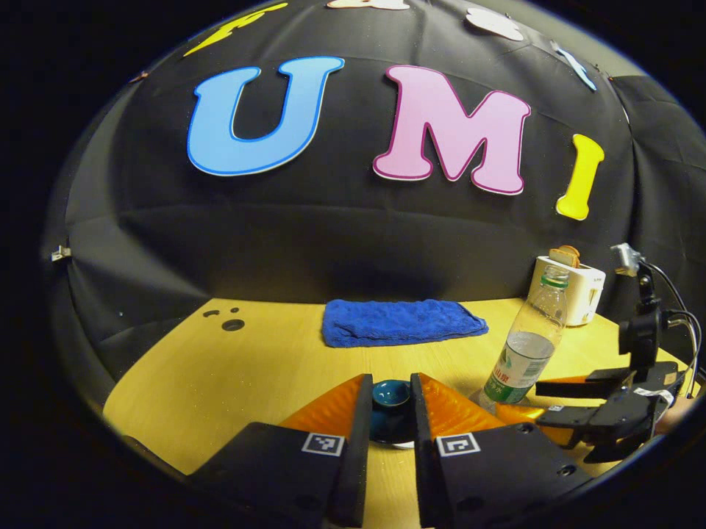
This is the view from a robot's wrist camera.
* **pixel (362, 275) depth from viewpoint:** 53.5 centimetres
* **farther from camera (pixel (394, 126) vs pixel (277, 265)):** pixel (277, 265)
* **extra depth of pixel (345, 242) over pixel (260, 192):** 6.6 centimetres
* **pixel (309, 225) z distance from camera:** 46.9 centimetres
* **depth at pixel (540, 253):** 50.9 centimetres
* **3D distance between pixel (394, 126) and pixel (362, 275):** 36.6 centimetres
* **pixel (260, 192) distance from pixel (345, 242):** 21.2 centimetres
